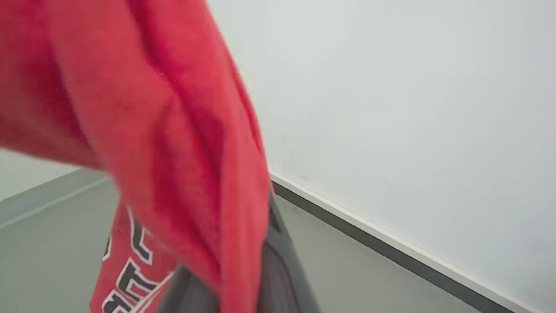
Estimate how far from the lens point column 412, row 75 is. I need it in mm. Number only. 607
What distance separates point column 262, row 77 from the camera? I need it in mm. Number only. 836
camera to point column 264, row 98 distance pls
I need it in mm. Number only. 856
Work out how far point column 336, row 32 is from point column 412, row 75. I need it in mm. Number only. 180
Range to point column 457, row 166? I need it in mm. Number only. 617
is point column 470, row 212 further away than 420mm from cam yes
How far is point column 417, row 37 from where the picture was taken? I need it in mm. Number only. 578
